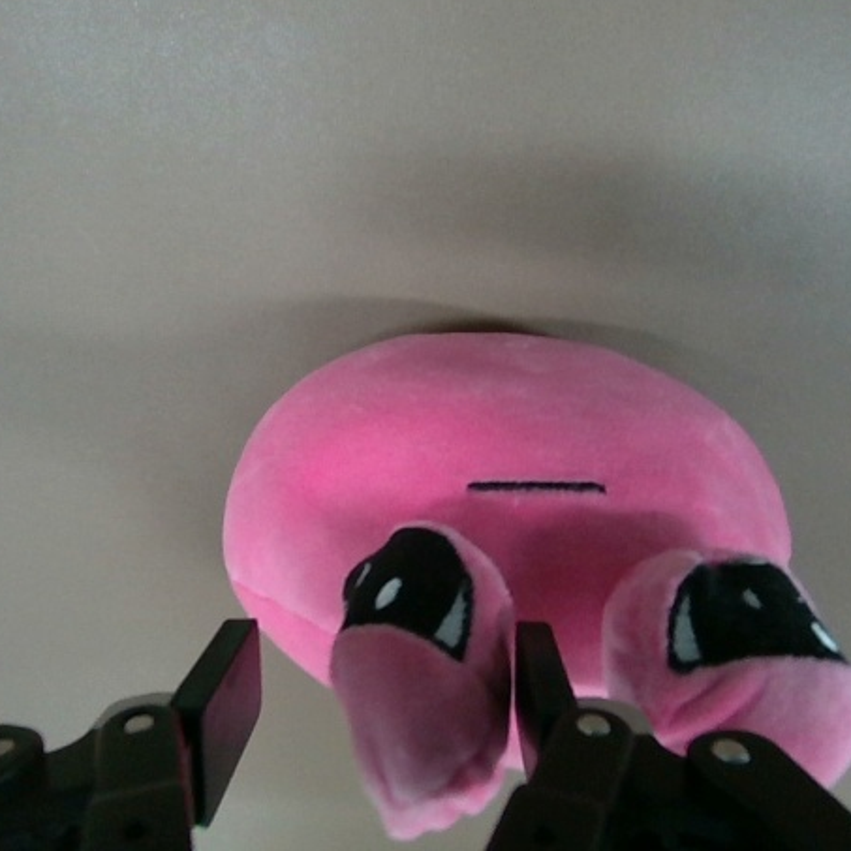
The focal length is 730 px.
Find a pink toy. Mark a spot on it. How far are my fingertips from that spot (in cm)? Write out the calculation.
Where the fingertips would meet: pixel (384, 683), depth ≈ 16.4 cm
Pink toy: pixel (444, 489), depth ≈ 19.7 cm
Forward = object depth - fingertip depth = 19.7 - 16.4 = 3.3 cm
Right of the fingertips ≈ 1.4 cm
Down from the fingertips ≈ -4.0 cm
Straight-line distance = √(forward² + right² + down²) = √(3.3² + 1.4² + (-4.0)²) = 5.4 cm
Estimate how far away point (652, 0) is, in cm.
25.4
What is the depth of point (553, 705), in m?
0.123
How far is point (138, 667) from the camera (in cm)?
35.5
